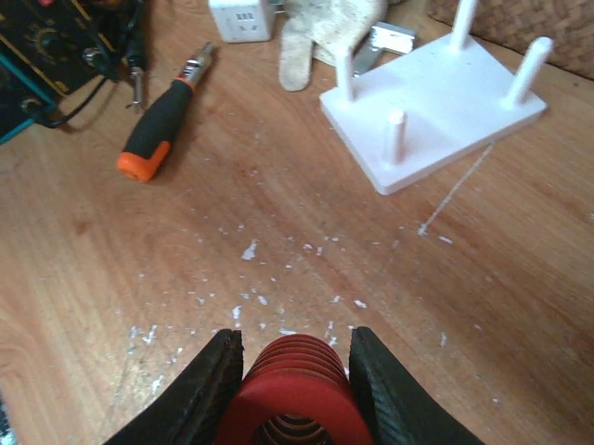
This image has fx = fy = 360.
The z-distance from the camera to the spot at (394, 64) is 34.8 centimetres.
From the lens, the spot at (501, 247) is about 27.4 centimetres away.
From where the picture was taken, the spot at (232, 378) is about 8.0 centimetres away.
The spot at (571, 381) lies at roughly 23.1 centimetres from the camera.
